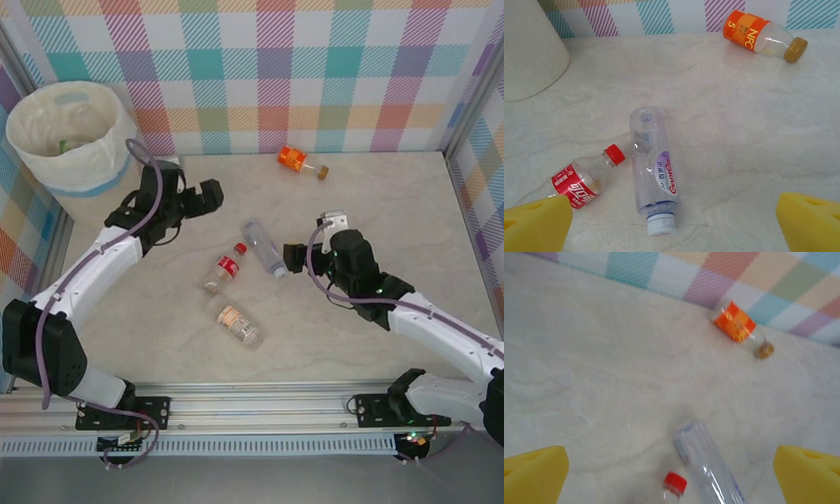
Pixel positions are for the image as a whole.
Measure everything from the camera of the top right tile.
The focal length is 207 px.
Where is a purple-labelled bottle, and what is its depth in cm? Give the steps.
Position in the image: (654, 168)
Edge pixels: (633, 172), (672, 168)
Apparent size = sqrt((672 - 633)^2 + (172 - 168)^2) = 39 px
Actual size ≈ 5.2 cm
Depth = focal length * actual size / apparent size = 207 * 5.2 / 39 = 27.6 cm
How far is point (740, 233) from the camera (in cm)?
24.0
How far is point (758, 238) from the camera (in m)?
0.233
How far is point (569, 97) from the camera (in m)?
0.474
